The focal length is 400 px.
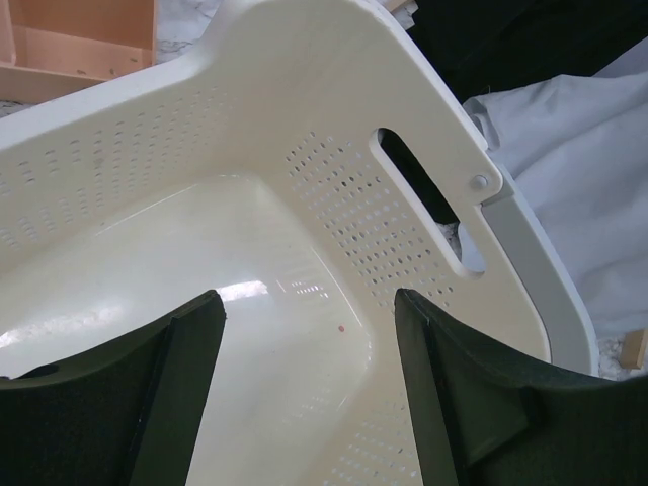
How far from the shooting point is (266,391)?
0.32m

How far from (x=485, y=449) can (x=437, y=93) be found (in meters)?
0.18

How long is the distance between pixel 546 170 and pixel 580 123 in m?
0.07

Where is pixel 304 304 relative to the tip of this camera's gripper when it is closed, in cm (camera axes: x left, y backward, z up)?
(1.4, -20.1, -3.1)

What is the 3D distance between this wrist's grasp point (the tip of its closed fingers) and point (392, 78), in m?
0.13

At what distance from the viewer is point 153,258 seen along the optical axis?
0.977ft

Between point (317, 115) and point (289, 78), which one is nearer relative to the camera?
point (289, 78)

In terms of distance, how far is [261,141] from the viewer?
0.985 feet

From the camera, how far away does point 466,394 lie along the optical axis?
7.7cm

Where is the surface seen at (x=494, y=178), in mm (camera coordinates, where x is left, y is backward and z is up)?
(-91, -215, 38)

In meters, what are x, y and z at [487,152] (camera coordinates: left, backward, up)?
(-0.086, -0.213, 0.052)

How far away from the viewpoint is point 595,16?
393 millimetres

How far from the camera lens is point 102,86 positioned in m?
0.16

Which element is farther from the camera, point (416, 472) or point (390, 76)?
point (416, 472)

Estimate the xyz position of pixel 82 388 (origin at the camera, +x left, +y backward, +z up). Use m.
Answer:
(0.039, -0.063, -0.023)

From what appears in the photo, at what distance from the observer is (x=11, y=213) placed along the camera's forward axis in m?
0.19

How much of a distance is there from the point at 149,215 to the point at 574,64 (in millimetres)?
538

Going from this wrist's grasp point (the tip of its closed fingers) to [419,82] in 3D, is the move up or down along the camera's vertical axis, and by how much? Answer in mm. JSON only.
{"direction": "up", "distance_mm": 105}

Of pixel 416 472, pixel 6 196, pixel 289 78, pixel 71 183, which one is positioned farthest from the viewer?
pixel 416 472

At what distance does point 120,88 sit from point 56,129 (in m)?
0.03

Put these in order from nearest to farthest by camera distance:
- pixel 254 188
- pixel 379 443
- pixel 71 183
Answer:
pixel 71 183 < pixel 379 443 < pixel 254 188

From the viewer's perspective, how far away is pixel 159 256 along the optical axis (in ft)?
0.99

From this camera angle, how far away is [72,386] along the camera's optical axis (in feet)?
0.20

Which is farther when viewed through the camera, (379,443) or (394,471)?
(379,443)

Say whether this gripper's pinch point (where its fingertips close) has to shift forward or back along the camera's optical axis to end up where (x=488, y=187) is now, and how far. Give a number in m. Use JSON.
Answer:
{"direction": "forward", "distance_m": 0.071}

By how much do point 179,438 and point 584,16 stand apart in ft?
1.62

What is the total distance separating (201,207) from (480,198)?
21.4 centimetres
